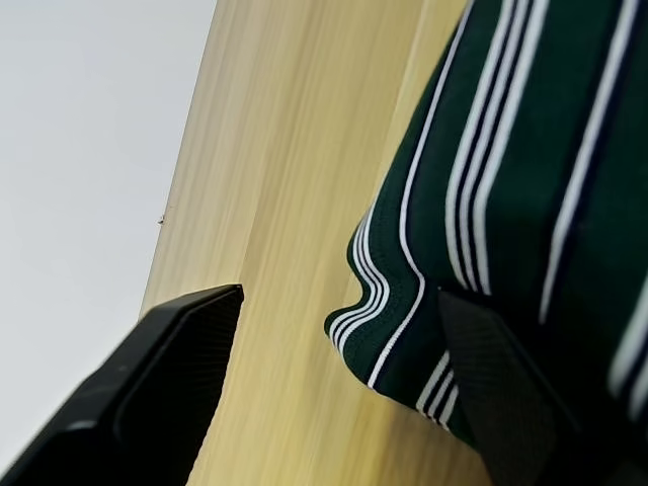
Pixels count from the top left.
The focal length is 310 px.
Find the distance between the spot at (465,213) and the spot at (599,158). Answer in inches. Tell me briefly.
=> Close to 1.3 in.
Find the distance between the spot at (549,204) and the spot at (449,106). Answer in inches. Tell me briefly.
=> Close to 1.8 in.
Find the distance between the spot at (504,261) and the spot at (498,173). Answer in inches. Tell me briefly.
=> Close to 1.0 in.
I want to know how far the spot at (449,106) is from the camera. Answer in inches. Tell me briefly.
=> Roughly 3.9 in from the viewpoint.
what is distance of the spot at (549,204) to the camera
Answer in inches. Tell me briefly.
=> Roughly 3.0 in.
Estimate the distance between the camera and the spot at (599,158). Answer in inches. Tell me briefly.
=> Maybe 2.7 in.
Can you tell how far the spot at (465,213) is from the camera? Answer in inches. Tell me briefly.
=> Estimated at 3.7 in.
